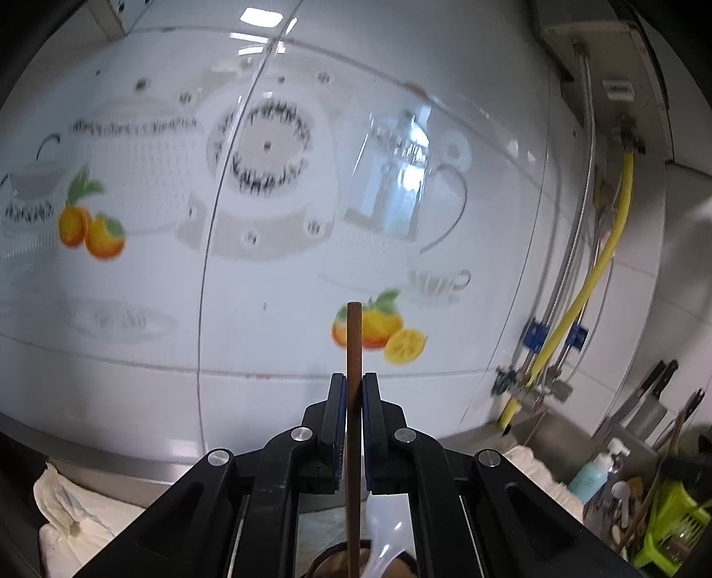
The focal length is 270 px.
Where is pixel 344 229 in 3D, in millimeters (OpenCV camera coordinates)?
(-7, -47, 159)

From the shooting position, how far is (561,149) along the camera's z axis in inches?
9.03

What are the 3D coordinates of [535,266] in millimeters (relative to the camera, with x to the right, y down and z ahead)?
(203, -48, 261)

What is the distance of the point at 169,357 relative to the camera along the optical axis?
0.449ft

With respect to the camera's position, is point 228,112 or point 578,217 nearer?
point 228,112

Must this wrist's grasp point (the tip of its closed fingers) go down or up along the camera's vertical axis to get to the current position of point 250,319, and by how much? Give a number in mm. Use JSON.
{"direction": "up", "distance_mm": 29}

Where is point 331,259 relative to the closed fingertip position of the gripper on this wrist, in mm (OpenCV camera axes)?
(-14, -64, 31)

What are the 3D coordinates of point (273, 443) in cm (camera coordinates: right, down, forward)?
(-2.5, 4.1, 7.4)

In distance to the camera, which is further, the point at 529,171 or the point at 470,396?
the point at 470,396

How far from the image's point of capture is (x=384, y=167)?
0.155 metres

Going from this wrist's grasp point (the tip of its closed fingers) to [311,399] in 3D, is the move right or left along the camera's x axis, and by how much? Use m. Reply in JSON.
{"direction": "left", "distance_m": 0.033}

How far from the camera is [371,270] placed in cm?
17.6

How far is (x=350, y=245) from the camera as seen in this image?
0.538 ft

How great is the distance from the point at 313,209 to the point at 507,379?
314 millimetres

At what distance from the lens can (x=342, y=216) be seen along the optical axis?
15.6cm

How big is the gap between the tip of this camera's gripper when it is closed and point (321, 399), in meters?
0.076

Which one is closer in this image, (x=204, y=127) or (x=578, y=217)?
(x=204, y=127)

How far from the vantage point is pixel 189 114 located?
97 mm

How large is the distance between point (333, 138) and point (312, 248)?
67 mm

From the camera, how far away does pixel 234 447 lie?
0.177 metres

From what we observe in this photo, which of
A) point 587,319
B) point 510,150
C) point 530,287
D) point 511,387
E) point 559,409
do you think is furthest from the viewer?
point 559,409

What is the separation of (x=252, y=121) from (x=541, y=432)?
690mm

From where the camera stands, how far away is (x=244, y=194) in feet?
0.420

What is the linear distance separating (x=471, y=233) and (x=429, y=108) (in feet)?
0.343

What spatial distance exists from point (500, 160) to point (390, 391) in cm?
22.5

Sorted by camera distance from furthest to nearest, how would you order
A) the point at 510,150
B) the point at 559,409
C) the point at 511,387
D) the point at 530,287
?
the point at 559,409
the point at 511,387
the point at 530,287
the point at 510,150

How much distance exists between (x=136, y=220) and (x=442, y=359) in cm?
25.2
